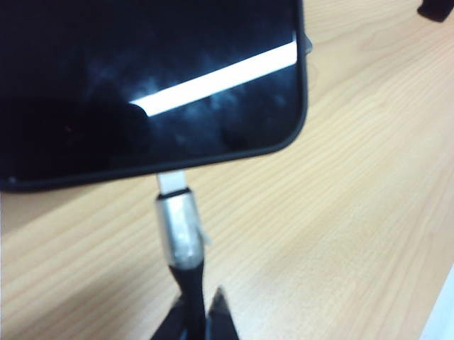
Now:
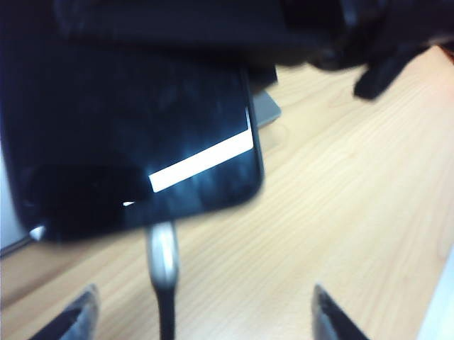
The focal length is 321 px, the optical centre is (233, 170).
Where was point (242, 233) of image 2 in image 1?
[265, 174]
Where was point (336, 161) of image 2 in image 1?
[366, 108]
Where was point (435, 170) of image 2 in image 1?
out of view
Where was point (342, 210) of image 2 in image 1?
[370, 160]
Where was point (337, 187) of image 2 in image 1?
[366, 136]
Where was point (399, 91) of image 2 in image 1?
[433, 42]
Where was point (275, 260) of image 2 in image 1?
[299, 205]
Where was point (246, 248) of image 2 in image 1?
[269, 191]
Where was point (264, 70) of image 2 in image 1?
moved
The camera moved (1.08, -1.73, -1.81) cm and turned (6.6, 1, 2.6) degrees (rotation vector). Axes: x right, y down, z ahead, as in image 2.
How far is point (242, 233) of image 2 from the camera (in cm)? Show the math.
Same point in image 1: (265, 174)
Lens distortion: small
With the camera's turn undone = (265, 174) rotated by (-6.6, -1, -2.6) degrees = (261, 210)
Shift in y = 210 - 233 = -23 px
Pixels from centre = 210 - 170 = 40 px
Depth = (focal length · move down - pixels from centre · move ahead) / shift = (321 · (-1.73) - 40 · (-1.81)) / (-23) = (-555.33 - (-72.4)) / (-23) = -482.93 / (-23) = 21.0 cm
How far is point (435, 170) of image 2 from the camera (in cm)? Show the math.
Same point in image 1: out of view, so can't triangulate
Depth ≈ 38.9 cm
